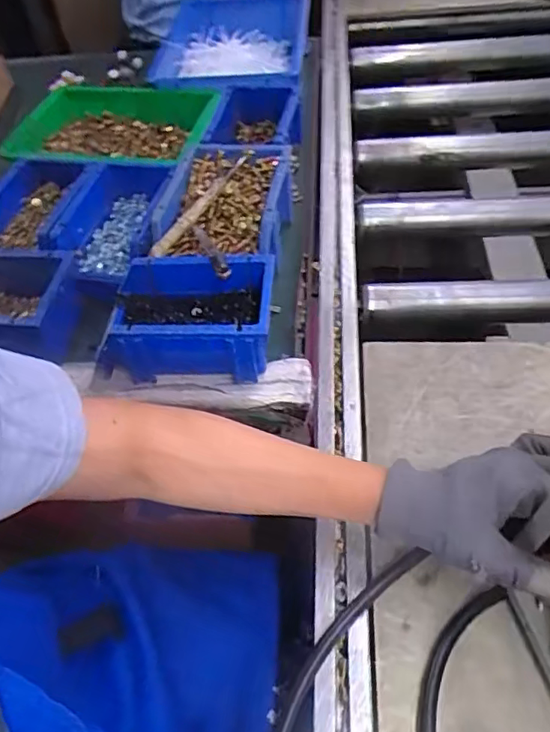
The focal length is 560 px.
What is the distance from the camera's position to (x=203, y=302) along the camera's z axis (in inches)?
21.75

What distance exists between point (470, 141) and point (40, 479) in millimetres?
744

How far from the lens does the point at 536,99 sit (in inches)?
34.59

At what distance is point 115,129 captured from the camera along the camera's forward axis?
0.80m

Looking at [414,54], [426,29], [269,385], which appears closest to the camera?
[269,385]

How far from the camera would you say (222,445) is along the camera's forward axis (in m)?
0.41

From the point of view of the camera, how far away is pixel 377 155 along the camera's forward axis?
0.82 metres

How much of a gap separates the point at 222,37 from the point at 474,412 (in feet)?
2.42

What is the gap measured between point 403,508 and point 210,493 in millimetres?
138

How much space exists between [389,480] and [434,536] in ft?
0.18

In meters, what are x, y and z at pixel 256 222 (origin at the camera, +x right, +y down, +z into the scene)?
(-0.019, -0.148, 0.580)

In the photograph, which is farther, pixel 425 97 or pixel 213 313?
pixel 425 97

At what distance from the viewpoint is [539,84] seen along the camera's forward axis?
867 mm

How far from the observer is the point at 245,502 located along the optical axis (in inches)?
16.23

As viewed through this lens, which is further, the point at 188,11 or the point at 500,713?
the point at 188,11

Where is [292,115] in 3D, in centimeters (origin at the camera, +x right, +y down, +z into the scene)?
(2.3, -33.1, 74.1)

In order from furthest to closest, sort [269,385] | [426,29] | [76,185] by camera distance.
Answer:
[426,29], [76,185], [269,385]

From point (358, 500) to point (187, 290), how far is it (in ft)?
0.90

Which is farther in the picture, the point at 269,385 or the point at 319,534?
the point at 269,385

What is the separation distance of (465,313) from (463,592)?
0.32 meters

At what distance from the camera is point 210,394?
1.687 feet

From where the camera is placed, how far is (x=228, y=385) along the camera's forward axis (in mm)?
522

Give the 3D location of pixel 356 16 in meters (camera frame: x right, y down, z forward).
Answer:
(0.166, -0.716, 1.147)
